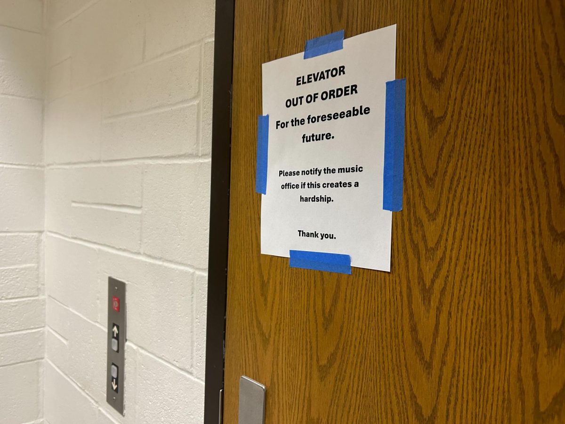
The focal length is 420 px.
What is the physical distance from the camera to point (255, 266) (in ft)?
2.49

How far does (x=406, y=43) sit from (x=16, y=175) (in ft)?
4.89

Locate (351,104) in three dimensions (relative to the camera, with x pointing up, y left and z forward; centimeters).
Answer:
(16, -10, 61)

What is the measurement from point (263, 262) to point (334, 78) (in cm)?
33

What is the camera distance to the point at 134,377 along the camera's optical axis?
109cm

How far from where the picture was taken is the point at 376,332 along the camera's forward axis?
589 mm

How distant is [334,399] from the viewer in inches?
25.2

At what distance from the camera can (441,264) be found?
527 millimetres

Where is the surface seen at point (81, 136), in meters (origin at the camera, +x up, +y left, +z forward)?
(0.24, 0.64, 1.34)

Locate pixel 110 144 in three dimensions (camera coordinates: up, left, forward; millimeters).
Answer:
(192, 487, 1190)

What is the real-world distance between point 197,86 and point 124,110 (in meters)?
0.34

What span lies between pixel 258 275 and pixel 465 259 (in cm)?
37

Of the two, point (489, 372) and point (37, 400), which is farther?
point (37, 400)

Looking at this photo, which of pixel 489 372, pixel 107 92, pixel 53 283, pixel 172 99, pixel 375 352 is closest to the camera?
pixel 489 372

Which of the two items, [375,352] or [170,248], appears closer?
[375,352]

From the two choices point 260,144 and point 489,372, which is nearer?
point 489,372

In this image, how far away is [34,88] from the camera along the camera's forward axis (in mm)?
1564

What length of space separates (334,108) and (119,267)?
2.65ft

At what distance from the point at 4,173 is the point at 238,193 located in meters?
1.16

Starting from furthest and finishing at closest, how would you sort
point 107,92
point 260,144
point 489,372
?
1. point 107,92
2. point 260,144
3. point 489,372

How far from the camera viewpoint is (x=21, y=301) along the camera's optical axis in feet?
5.03

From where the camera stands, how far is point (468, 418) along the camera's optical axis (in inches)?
20.0

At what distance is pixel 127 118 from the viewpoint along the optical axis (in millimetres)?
1120
